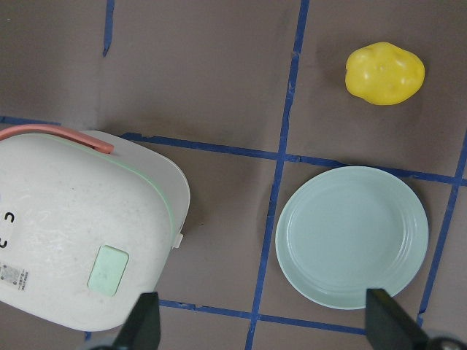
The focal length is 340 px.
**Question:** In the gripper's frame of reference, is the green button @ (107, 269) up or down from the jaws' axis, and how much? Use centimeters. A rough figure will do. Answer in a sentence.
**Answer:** The TCP, moving up or down in the gripper's frame to center on the green button @ (107, 269), needs to go 4 centimeters down.

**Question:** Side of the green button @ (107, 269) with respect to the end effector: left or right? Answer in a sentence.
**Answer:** Relative to the gripper, the green button @ (107, 269) is on the left.

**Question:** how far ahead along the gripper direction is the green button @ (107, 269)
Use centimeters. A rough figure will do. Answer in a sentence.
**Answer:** Moving straight along its axis, the tool tip reaches the level of the green button @ (107, 269) after 13 centimeters.

